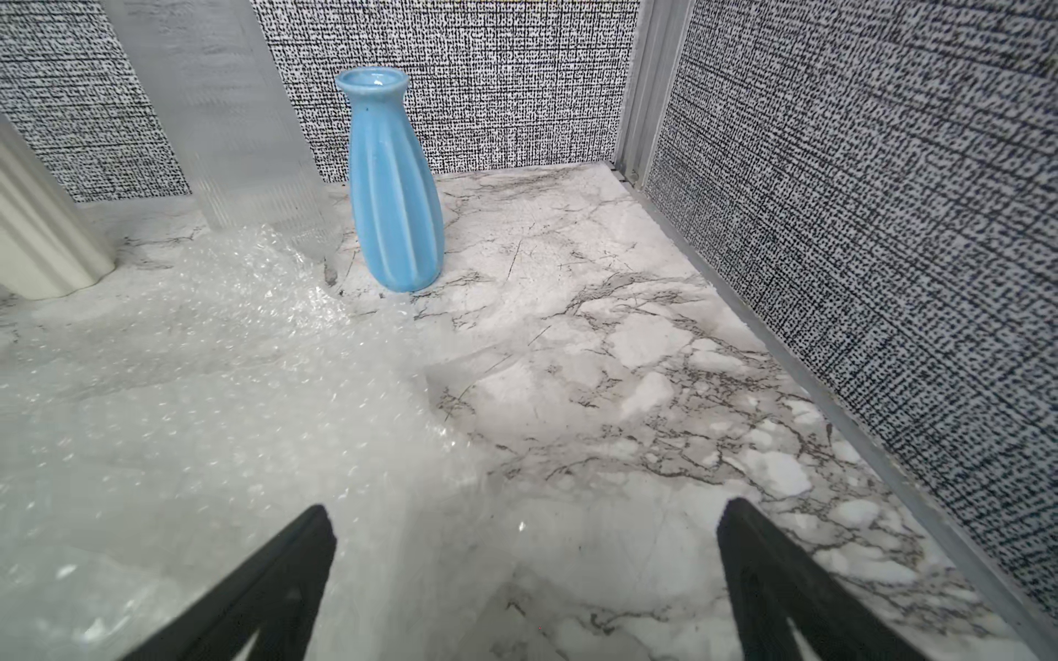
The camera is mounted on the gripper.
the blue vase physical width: 5 cm
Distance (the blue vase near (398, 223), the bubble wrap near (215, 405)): 14 cm
